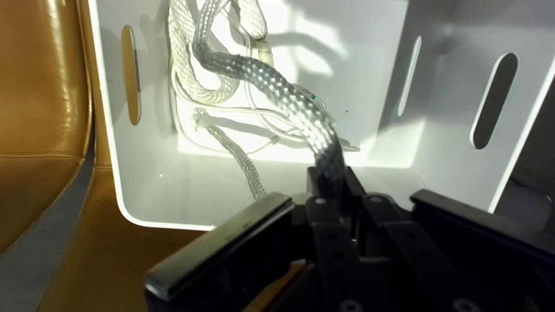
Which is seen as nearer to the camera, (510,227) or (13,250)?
(510,227)

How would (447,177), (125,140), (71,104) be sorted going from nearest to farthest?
(125,140) < (447,177) < (71,104)

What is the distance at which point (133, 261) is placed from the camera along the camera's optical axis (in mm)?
364

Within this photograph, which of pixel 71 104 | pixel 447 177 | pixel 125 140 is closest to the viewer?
pixel 125 140

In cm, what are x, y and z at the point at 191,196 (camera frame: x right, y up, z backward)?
(-10.2, -4.9, -38.1)

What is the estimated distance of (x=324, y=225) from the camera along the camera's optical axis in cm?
10.7

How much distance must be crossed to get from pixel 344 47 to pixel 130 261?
364mm

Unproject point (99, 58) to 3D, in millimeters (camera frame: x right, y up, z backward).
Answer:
(-149, 82, -267)

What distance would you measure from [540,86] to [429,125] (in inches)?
6.38

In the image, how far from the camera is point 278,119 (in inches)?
17.38

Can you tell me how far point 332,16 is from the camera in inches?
15.31

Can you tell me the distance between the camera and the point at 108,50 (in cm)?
27.5

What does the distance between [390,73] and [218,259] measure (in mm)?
390

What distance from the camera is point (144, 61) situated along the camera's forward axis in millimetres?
345

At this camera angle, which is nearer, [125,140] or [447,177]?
[125,140]

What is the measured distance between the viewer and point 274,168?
0.45 meters

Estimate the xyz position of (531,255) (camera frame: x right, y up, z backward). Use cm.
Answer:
(7.4, -2.9, -9.3)

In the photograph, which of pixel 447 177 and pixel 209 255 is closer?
pixel 209 255

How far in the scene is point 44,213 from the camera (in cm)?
37.4

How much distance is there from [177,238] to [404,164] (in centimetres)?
33.4

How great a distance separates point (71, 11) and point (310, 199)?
40.6 cm

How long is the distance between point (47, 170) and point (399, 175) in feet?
1.56

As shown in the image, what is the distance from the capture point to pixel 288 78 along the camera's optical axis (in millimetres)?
419
